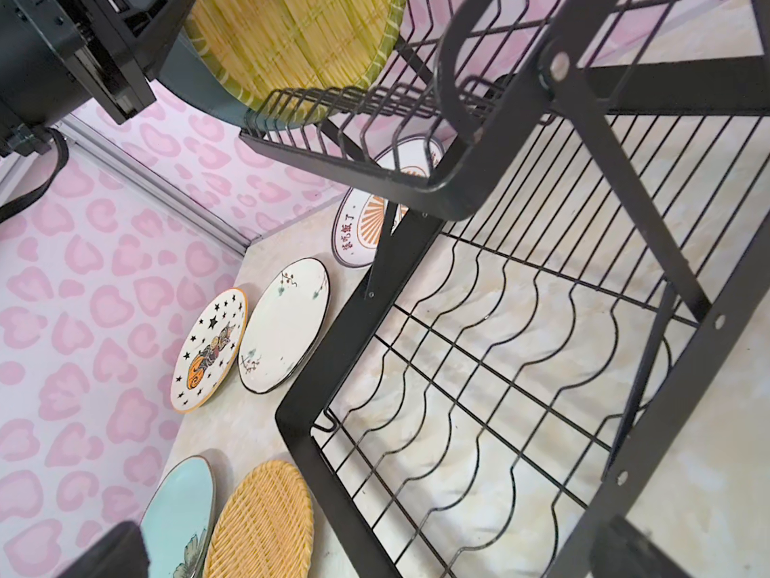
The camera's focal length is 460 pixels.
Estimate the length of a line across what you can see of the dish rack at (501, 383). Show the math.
True size: about 31.1 cm
Edge pixels: (282, 90), (719, 367)
Size in the image = sqrt((719 - 282)^2 + (367 - 90)^2) = 517 px
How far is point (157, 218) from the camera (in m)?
0.90
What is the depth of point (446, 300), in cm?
44.4
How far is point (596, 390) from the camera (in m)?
0.31
